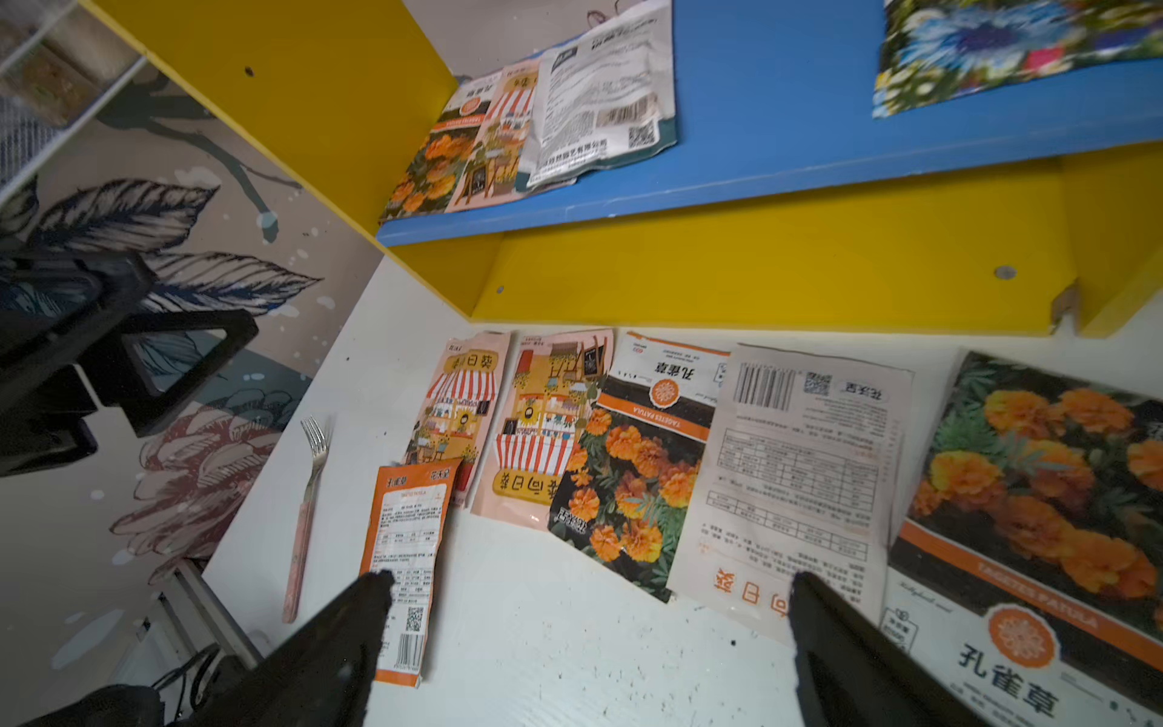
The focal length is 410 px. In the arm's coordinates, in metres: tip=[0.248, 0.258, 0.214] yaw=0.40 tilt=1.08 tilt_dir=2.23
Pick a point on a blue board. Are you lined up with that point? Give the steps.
Blue board: at (781, 129)
Going straight down, the gripper lands at: (729, 619)
Error right in the image ≈ 0.084 m
Error up in the image ≈ 0.197 m
Image right, in the arm's axes = (cos(yaw), sin(yaw)) = (cos(0.40), sin(0.40)) = (0.921, 0.389)
Image up, in the arm's axes = (-sin(yaw), cos(yaw)) = (-0.389, 0.921)
Move = error right * image right + error up * image up = 0.084 * (0.921, 0.389) + 0.197 * (-0.389, 0.921) = (0.001, 0.214) m
Goal = tip + move = (0.248, 0.258) + (0.001, 0.214) = (0.249, 0.472) m
Length of the move = sqrt(0.001^2 + 0.214^2) = 0.214 m
Lined up (within 0.02 m)? 0.214 >= 0.02, so no
